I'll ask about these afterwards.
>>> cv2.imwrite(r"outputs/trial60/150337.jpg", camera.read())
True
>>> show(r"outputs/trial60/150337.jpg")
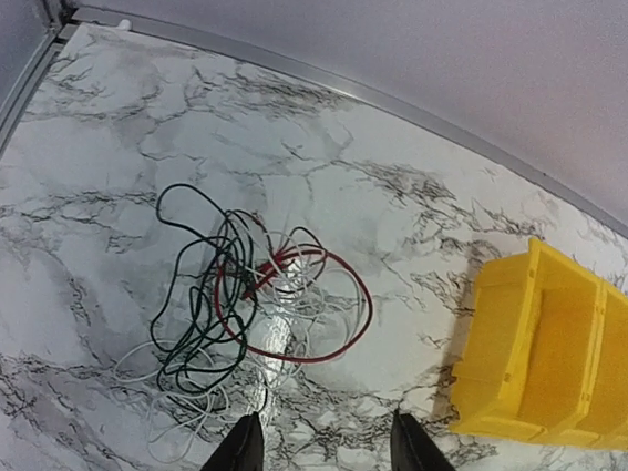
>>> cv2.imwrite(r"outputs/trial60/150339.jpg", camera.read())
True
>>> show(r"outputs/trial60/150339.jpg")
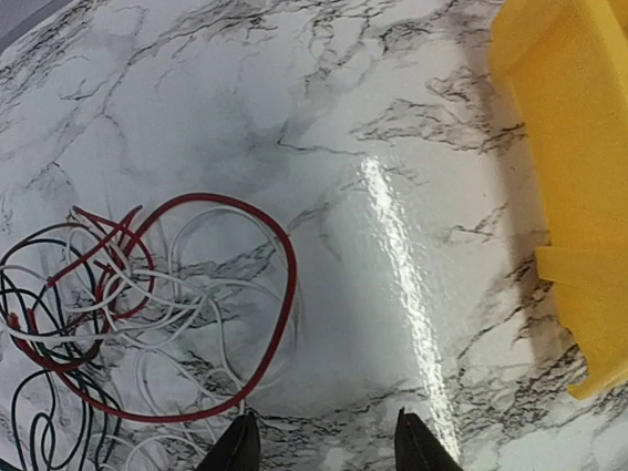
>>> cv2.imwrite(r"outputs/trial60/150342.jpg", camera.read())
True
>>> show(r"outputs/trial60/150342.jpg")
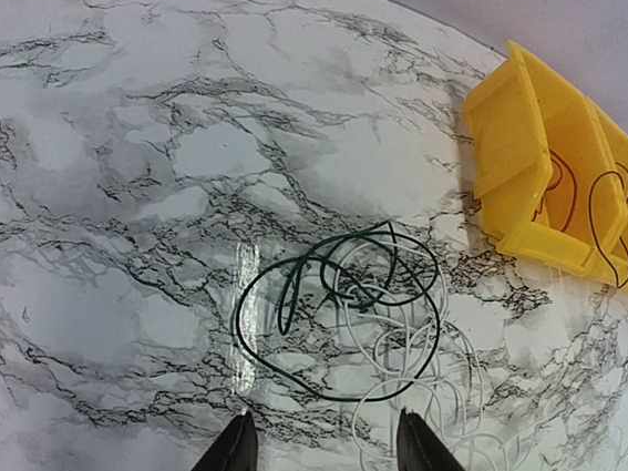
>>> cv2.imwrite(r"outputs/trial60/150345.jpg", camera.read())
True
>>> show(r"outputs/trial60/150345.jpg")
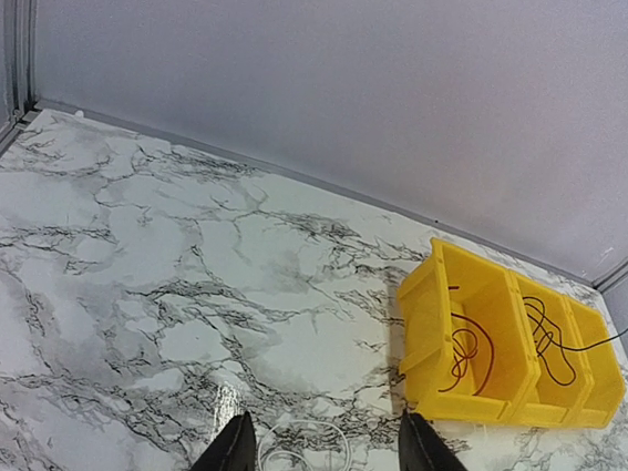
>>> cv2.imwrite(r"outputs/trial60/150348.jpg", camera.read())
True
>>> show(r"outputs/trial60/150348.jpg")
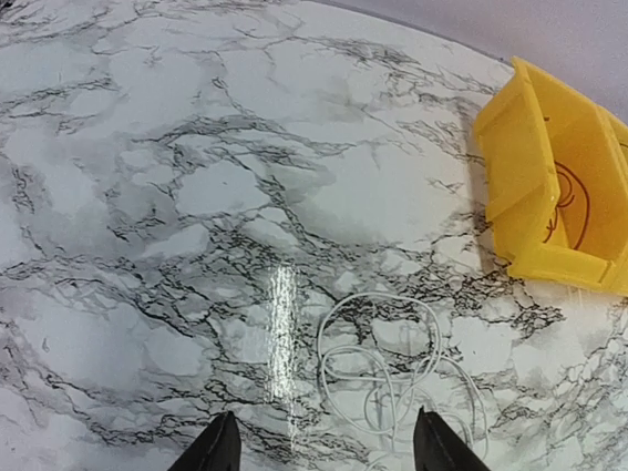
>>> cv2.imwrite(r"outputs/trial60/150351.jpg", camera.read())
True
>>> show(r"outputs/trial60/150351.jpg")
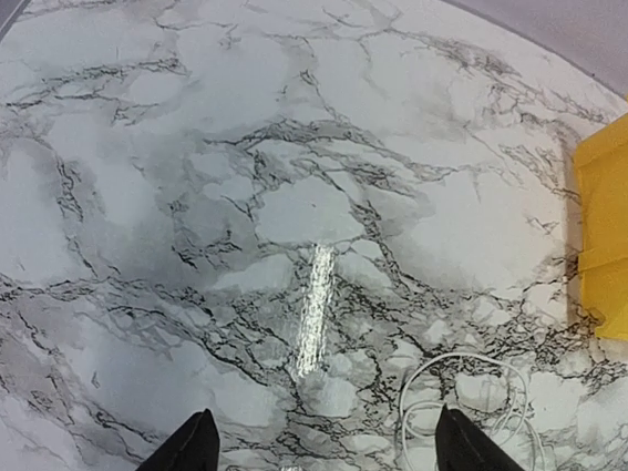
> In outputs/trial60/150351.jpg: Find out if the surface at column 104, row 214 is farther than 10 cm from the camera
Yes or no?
yes
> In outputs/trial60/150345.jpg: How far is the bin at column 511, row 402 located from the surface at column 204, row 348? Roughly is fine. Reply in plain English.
Roughly 30 cm.
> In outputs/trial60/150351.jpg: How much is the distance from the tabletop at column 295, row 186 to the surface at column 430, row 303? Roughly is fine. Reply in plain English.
Around 10 cm, point to point.
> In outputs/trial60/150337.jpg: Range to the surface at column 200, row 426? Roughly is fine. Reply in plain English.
Close to 26 cm.
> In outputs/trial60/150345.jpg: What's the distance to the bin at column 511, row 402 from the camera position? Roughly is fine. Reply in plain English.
31 cm.
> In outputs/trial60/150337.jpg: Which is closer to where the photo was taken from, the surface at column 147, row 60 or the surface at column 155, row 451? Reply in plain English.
the surface at column 155, row 451
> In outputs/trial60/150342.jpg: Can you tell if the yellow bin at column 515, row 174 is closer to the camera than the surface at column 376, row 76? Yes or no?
yes
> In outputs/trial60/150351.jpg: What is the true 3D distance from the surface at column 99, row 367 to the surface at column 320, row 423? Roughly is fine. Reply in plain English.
Just about 11 cm.
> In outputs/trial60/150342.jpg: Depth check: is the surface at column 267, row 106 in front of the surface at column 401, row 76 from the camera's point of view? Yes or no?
yes
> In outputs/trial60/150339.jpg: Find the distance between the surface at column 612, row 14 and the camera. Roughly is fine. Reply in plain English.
Somewhere near 7 cm.
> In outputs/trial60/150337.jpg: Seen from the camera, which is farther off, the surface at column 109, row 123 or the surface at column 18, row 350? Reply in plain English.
The surface at column 109, row 123 is the farther one.
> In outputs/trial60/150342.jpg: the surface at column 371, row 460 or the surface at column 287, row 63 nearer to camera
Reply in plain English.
Looks like the surface at column 371, row 460.
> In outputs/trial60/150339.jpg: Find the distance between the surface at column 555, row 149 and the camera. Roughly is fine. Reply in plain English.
That's 12 cm.
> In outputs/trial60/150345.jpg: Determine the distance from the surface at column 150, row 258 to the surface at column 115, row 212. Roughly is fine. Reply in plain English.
Looks like 6 cm.
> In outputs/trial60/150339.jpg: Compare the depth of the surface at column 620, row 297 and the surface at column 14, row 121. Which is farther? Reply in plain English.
The surface at column 14, row 121 is further away.
